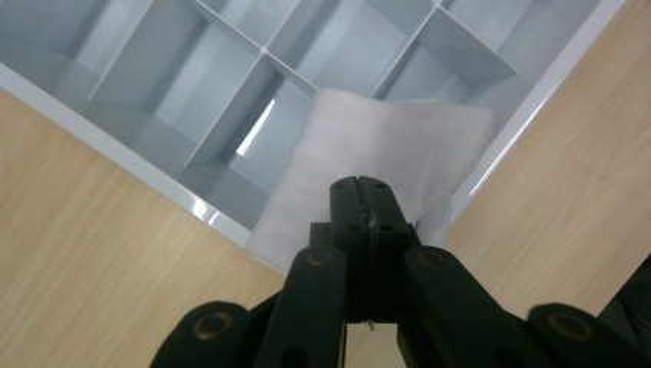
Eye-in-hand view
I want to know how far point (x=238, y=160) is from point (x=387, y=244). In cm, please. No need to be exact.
17 centimeters.
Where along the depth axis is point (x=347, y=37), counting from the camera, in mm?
223 millimeters.
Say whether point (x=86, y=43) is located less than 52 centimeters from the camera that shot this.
Yes.
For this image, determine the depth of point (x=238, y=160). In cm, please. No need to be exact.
23 centimeters.
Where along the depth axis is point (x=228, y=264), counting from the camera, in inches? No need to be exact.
10 inches.
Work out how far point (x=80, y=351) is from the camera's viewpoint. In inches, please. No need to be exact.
10 inches.
